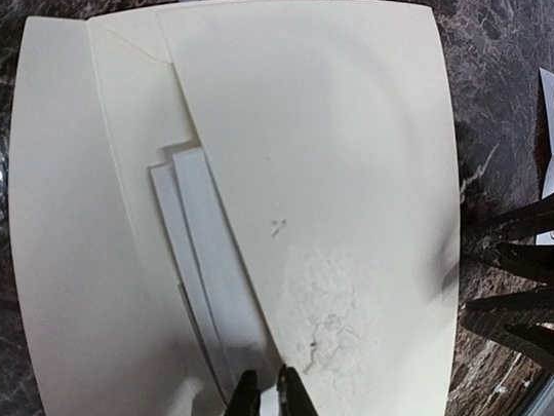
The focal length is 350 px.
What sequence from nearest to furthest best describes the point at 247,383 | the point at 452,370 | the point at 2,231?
1. the point at 2,231
2. the point at 247,383
3. the point at 452,370

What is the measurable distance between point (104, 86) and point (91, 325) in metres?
0.055

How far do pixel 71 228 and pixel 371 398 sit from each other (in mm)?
121

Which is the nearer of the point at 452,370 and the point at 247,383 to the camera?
the point at 247,383

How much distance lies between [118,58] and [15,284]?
0.187 ft

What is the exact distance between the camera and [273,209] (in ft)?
0.293

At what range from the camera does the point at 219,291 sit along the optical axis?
86 millimetres

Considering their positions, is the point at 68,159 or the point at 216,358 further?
the point at 216,358

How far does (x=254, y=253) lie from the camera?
8.9 cm

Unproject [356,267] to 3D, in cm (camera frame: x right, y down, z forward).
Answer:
(2.4, 1.8, 10.5)

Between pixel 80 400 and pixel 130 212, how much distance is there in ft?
0.177

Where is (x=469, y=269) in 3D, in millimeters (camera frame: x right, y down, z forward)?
(85, 28, 138)

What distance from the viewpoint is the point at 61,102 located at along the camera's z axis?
2.49 inches

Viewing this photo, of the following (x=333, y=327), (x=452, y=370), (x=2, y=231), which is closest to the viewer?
(x=2, y=231)

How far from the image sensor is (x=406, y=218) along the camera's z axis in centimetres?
11.3

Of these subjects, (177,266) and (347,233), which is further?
(347,233)

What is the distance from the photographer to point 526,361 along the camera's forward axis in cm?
21.3

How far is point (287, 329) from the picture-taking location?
97 mm

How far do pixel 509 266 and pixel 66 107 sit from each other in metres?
0.165

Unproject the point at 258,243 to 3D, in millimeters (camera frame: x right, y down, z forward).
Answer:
(-5, 9, 89)

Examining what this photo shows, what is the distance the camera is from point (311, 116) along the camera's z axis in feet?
0.297

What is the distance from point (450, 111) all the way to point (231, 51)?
8.5 centimetres

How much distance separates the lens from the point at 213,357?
0.089m
